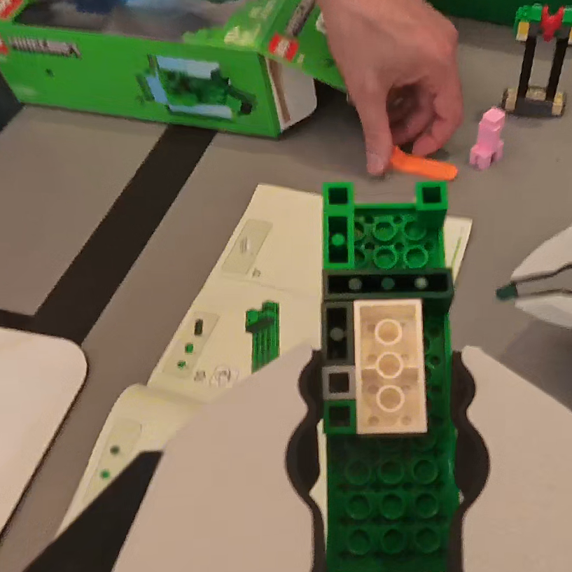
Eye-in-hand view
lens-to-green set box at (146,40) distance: 515 mm
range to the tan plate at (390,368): 131 mm
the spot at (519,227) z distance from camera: 428 mm
